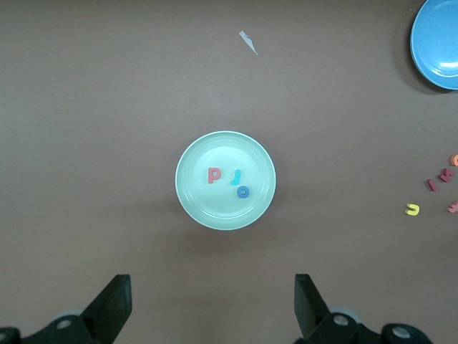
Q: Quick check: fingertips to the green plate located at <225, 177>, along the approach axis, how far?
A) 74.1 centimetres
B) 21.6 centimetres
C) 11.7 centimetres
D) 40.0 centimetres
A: D
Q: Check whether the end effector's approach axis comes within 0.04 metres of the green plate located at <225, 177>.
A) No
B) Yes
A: B
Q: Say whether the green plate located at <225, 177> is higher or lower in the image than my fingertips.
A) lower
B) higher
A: B
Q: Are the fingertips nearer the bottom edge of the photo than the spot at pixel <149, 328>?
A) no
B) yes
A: A
